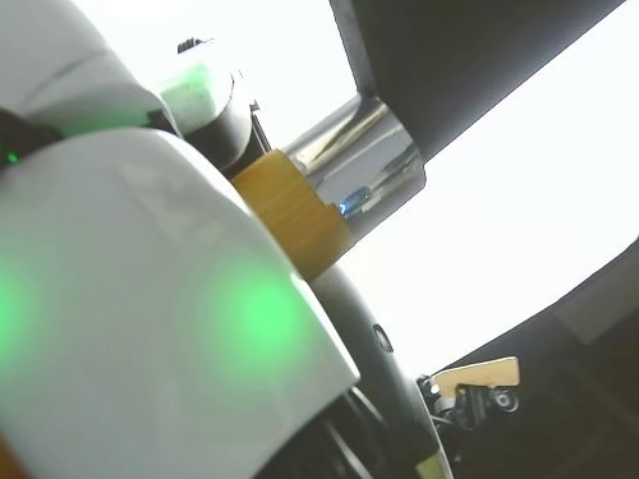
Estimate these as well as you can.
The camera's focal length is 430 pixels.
Operator: Judging from the image, how far is pixel column 546, row 448 from pixel column 566, row 448? Measure in m. Just the number.
Robot: 0.09
Operator: Judging by depth only, is pixel column 621, row 399 nearer to the viewer than pixel column 543, row 346?
Robot: yes
Operator: Let me check the distance from pixel column 490, row 336 to pixel column 621, row 399. Measure in m. Just the number.
Robot: 1.54
Operator: how far away is pixel column 616, row 183 from pixel column 574, row 275
Measure in m. Just the number.
Robot: 0.18
Operator: Does the camera see pixel column 574, row 275 from a shorter distance than pixel column 566, row 448?
Robot: yes
Operator: How far into the scene is pixel column 616, row 183, counting from the camera? Measure in m. Just the number.
Robot: 0.49
